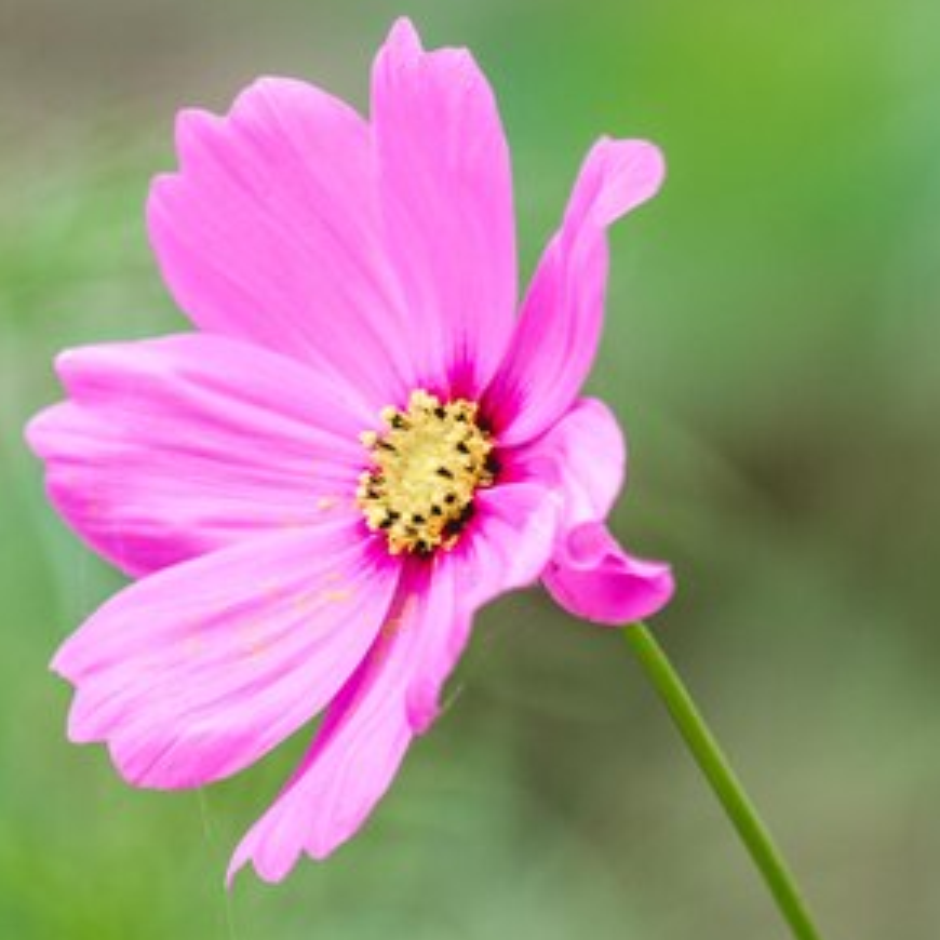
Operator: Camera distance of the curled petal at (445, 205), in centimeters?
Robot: Roughly 40.0 cm.
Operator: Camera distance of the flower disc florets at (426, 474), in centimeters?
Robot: Roughly 41.7 cm.
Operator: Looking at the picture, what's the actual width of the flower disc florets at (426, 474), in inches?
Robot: Around 0.5 in, I'd say.
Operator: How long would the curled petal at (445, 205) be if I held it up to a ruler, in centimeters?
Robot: close to 3.2 cm
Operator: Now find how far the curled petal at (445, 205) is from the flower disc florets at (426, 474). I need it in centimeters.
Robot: Straight line: 2.8 cm.
